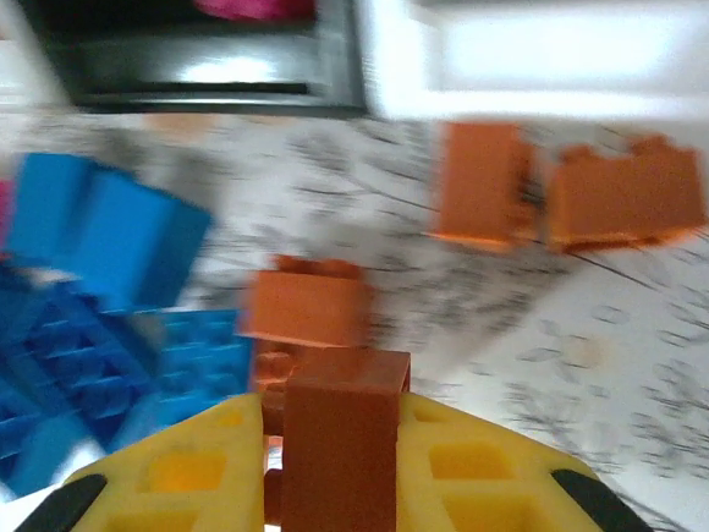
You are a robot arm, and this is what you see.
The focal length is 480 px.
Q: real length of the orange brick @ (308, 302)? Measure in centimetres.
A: 3.6 cm
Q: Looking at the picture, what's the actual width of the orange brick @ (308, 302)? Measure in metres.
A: 0.025 m
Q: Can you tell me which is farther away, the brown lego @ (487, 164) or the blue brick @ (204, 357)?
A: the blue brick
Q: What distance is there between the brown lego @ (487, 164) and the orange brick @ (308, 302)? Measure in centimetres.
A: 6.0 cm
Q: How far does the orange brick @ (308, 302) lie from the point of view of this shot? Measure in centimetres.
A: 13.3 cm
